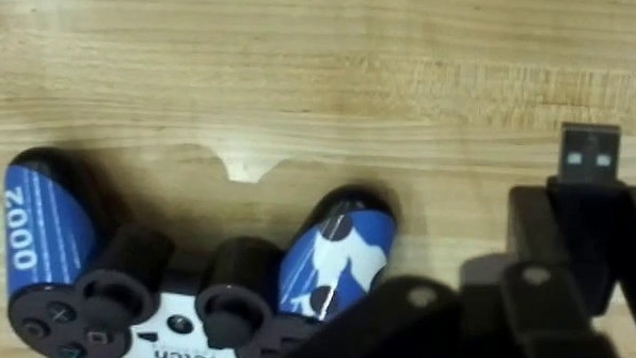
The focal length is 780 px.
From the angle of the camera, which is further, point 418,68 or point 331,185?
point 331,185

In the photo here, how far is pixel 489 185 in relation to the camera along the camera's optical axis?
0.309m

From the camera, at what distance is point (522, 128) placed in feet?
0.966

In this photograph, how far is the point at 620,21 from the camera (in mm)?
266

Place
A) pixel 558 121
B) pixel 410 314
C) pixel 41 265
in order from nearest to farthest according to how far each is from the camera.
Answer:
pixel 410 314, pixel 558 121, pixel 41 265

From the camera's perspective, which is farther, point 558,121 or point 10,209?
point 10,209

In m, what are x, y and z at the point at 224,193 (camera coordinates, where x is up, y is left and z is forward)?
(-0.006, 0.037, 0.336)

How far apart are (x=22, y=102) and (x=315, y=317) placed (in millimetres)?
146

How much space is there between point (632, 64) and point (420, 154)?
0.088m

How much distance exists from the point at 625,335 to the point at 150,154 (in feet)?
0.710

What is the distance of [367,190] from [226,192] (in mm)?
61

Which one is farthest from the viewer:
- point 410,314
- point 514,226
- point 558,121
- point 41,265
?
point 41,265

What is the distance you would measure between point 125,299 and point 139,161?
58mm

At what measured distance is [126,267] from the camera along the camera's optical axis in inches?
12.17

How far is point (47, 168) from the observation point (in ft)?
1.074

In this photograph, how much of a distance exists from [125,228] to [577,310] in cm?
23.9

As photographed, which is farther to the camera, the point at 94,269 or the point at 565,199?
the point at 94,269

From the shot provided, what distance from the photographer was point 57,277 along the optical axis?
12.43 inches

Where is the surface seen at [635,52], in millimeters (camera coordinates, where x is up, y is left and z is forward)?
(46, -115, 271)

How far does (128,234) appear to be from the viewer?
320 millimetres

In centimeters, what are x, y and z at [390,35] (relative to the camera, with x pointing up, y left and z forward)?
(5.3, -2.7, 28.8)

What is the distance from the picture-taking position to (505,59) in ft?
0.926

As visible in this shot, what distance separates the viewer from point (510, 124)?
0.966 ft
